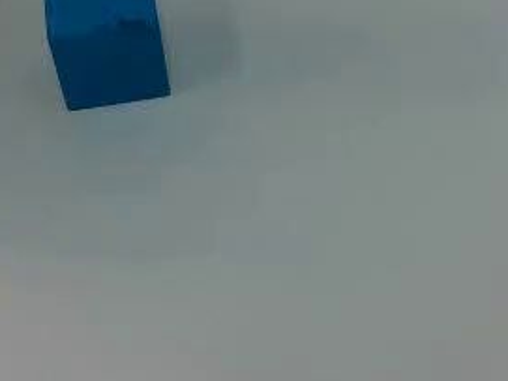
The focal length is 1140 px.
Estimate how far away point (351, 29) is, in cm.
55.9
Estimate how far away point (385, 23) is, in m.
0.560
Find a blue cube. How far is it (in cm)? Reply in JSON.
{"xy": [98, 2], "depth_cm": 51.0}
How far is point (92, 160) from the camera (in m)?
0.515
